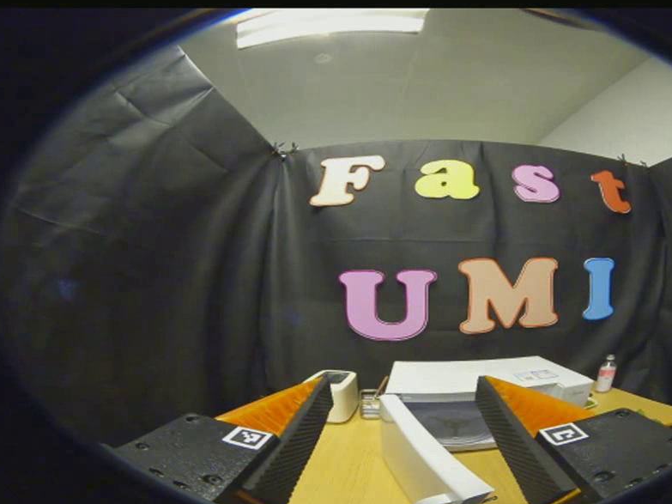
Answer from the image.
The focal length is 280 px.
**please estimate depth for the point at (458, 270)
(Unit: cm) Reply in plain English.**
I'd say 80.5 cm.

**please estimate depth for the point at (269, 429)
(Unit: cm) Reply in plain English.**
I'd say 8.0 cm.

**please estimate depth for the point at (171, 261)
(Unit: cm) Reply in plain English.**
I'd say 68.8 cm.

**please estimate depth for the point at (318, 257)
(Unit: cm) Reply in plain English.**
I'd say 95.7 cm.

